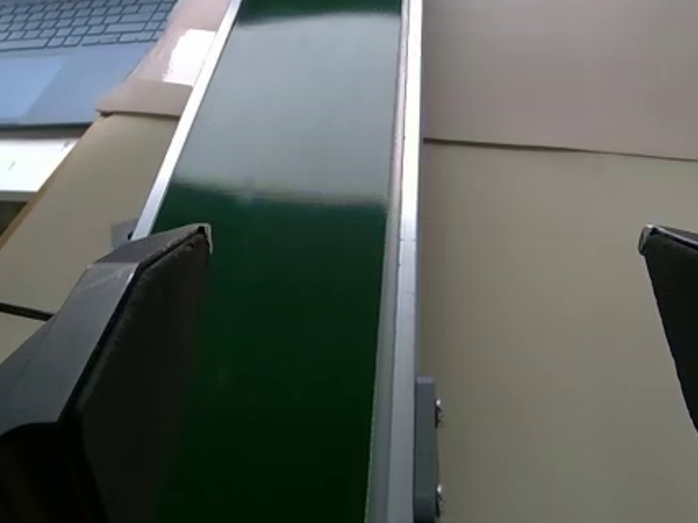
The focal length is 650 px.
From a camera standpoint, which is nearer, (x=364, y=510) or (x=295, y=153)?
(x=364, y=510)

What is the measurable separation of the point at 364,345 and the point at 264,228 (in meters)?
0.06

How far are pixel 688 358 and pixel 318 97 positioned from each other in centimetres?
18.3

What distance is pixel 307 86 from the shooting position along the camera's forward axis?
251 mm

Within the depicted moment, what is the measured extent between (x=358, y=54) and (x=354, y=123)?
0.04 m

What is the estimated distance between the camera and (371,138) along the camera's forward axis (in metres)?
0.23

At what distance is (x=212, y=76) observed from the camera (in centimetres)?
26.7

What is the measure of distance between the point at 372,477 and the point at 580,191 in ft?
0.57

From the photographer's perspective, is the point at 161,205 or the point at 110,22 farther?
the point at 110,22

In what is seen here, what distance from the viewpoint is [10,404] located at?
6.3 cm

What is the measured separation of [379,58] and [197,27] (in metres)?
0.20

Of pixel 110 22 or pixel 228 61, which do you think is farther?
pixel 110 22

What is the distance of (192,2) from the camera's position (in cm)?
43.0

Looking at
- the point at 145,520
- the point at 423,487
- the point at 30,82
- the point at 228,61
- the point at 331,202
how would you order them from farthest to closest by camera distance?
the point at 30,82
the point at 228,61
the point at 331,202
the point at 423,487
the point at 145,520

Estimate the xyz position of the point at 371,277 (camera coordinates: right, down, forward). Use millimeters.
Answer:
(7, 5, 187)

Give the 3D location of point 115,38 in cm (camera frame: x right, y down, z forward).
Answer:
(-20.1, -19.3, 55.1)

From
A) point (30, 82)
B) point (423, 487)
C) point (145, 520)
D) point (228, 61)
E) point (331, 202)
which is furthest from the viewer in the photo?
point (30, 82)

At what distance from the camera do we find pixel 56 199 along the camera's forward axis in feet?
1.05

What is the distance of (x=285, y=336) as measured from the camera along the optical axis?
7.08 inches

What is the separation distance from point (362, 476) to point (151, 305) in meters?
0.09

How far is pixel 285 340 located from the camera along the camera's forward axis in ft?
0.59

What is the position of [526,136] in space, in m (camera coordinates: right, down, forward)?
(0.085, -0.059, 0.301)

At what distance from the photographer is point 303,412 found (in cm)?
16.6
